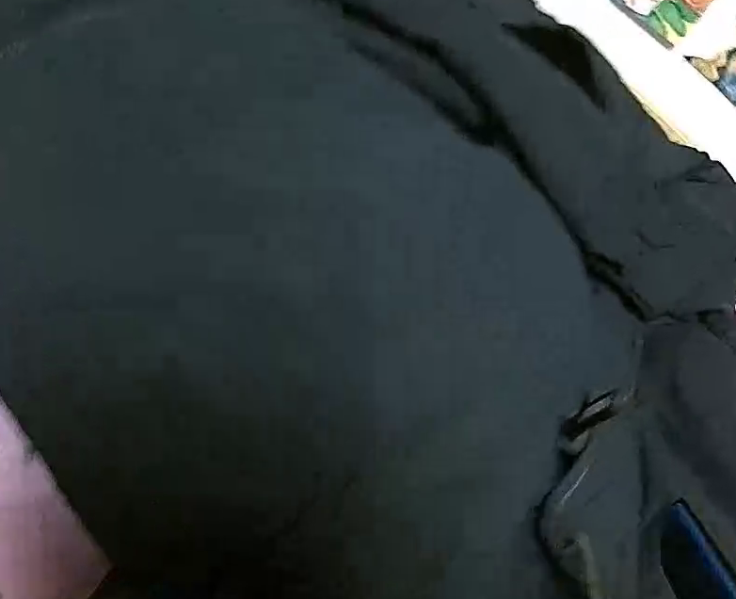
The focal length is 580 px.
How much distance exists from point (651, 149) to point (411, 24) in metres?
0.246

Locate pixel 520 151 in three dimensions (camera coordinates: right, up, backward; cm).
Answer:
(9.5, 9.6, -35.4)

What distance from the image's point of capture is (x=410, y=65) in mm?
366

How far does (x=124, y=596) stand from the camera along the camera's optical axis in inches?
3.09

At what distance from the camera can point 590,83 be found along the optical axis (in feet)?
1.418

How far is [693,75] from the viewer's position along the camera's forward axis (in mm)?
728

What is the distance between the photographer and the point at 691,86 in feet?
2.416

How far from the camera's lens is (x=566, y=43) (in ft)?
1.440

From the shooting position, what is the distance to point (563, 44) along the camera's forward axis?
440mm

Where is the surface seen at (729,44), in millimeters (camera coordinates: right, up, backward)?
(516, 391, -677)

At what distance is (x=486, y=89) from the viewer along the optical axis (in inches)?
14.27

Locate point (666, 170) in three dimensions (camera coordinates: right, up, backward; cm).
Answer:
(26.4, 12.0, -46.4)

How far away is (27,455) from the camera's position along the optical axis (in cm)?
12.3
